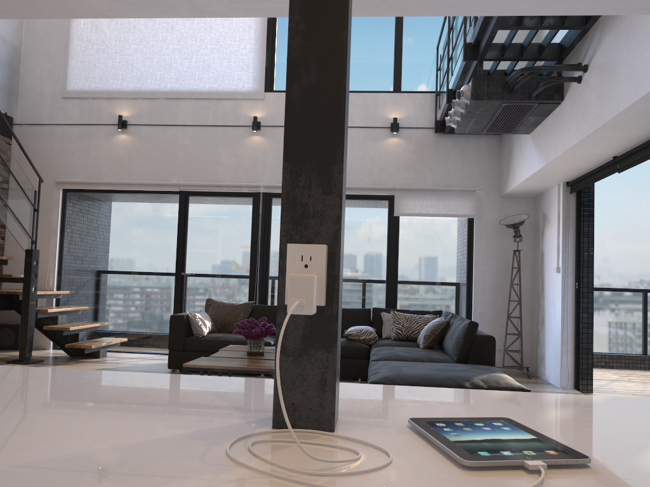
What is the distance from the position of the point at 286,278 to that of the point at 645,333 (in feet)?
26.1

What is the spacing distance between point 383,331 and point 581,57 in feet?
10.6

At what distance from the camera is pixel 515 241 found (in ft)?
21.8

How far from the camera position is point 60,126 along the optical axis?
7215 mm

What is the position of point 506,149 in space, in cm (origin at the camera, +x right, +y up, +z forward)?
(207, 116, 641)

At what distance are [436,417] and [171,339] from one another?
5055 millimetres

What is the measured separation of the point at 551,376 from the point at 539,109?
2.79 meters

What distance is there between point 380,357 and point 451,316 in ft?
3.87

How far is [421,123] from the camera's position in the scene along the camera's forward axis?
22.3 ft

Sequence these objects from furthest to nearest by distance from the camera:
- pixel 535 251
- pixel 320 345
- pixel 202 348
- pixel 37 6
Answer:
pixel 535 251 → pixel 202 348 → pixel 37 6 → pixel 320 345

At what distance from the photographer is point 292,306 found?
2.54 feet

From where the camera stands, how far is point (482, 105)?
4667 millimetres

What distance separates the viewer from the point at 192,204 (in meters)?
7.09

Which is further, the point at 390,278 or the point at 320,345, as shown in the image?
the point at 390,278

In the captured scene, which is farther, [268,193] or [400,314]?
[268,193]

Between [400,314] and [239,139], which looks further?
[239,139]

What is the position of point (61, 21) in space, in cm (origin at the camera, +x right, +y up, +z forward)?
(-342, 299, 730)

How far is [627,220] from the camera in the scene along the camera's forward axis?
129 feet

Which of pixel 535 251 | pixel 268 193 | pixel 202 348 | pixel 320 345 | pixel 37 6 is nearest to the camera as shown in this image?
pixel 320 345

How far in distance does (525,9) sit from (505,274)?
4.45 metres

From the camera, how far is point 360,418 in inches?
38.8

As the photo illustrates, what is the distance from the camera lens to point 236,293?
6.97 metres

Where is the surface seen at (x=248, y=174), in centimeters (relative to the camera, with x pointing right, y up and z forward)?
(-95, 96, 696)
